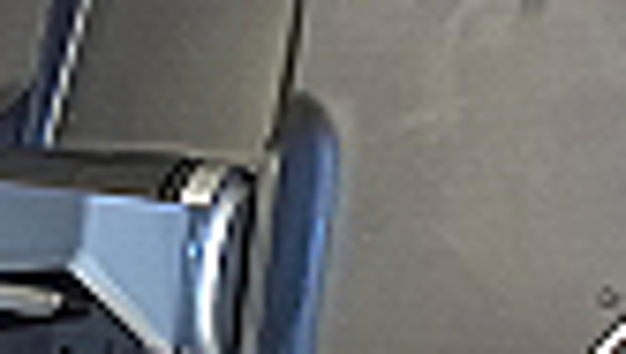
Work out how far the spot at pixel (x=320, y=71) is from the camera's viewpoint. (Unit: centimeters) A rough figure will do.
42

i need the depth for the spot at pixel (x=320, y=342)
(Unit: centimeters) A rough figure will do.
38

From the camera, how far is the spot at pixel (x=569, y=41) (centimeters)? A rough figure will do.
40

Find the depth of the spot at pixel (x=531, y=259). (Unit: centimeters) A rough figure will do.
38

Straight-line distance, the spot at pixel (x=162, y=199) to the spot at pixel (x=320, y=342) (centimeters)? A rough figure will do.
12

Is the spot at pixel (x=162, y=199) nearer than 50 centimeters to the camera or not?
yep

